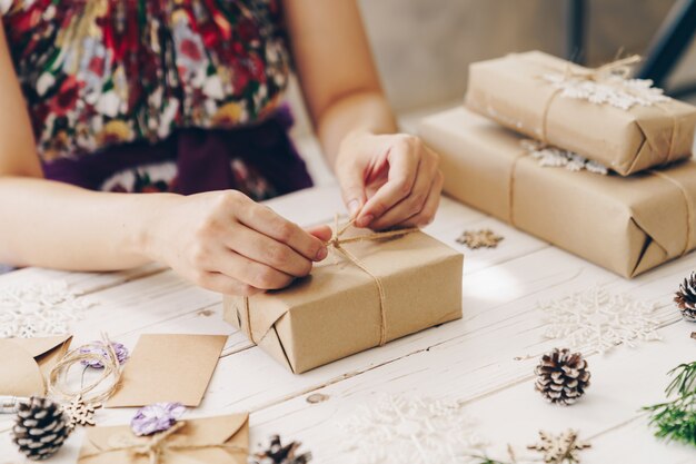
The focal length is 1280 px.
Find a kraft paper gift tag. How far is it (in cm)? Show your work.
Location: (168, 369)
Endpoints: (107, 402), (226, 339)
Size in pixels = sqrt((226 - 107)**2 + (402 - 339)**2) = 135 px
True size ~ 10.0 cm
Depth = focal length * true size / size in pixels = 1280 * 10.0 / 135 = 94.8 cm
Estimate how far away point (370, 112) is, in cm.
128.6
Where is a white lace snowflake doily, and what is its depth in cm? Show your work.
Location: (599, 321)
Endpoints: (546, 317), (658, 323)
Size in pixels = sqrt((658 - 546)**2 + (323 - 317)**2) = 112 px
True size ~ 8.8 cm
Depth = focal length * true size / size in pixels = 1280 * 8.8 / 112 = 100.6 cm
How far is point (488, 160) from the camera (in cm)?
116.5
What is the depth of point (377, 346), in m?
0.980
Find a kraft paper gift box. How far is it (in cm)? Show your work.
Location: (354, 302)
Endpoints: (242, 331), (460, 266)
Size in pixels = sqrt((460 - 242)**2 + (331 - 266)**2) = 227 px
True size ~ 17.2 cm
Depth = focal length * true size / size in pixels = 1280 * 17.2 / 227 = 97.0 cm
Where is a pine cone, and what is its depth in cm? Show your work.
Location: (39, 428)
Endpoints: (37, 460), (41, 398)
Size in pixels = sqrt((41 - 37)**2 + (460 - 398)**2) = 62 px
True size ~ 4.2 cm
Depth = focal length * true size / size in pixels = 1280 * 4.2 / 62 = 86.7 cm
